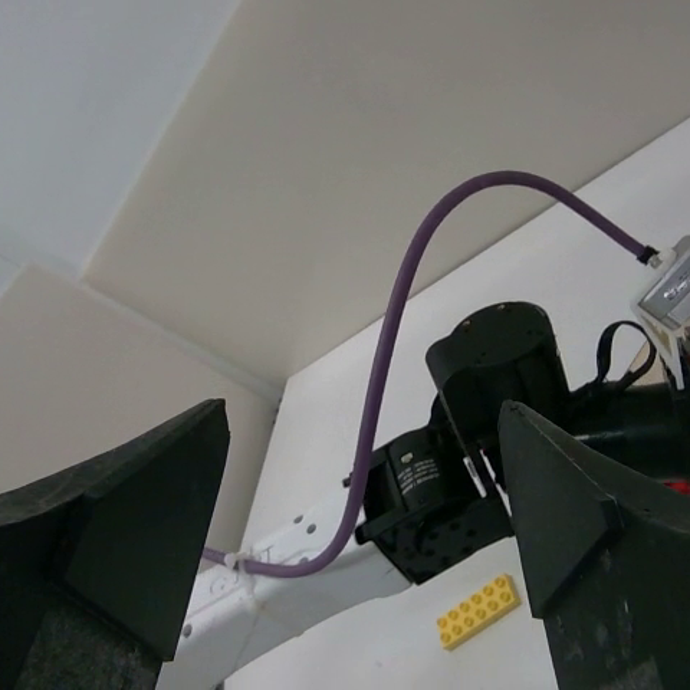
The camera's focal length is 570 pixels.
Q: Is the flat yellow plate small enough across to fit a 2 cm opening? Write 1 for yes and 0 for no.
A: 0
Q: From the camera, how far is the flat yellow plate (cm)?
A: Around 55.3 cm.
